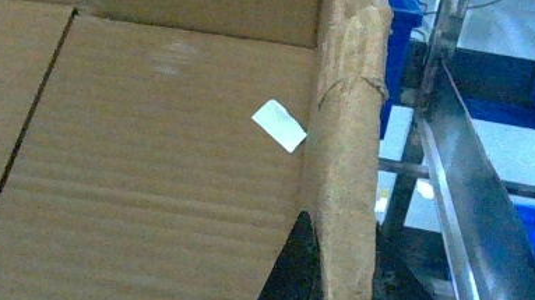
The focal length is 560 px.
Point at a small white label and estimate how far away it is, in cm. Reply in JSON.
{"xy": [280, 126], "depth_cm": 29.5}
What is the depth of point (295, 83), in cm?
30.9
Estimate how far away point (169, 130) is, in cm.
29.3
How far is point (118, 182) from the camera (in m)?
0.277
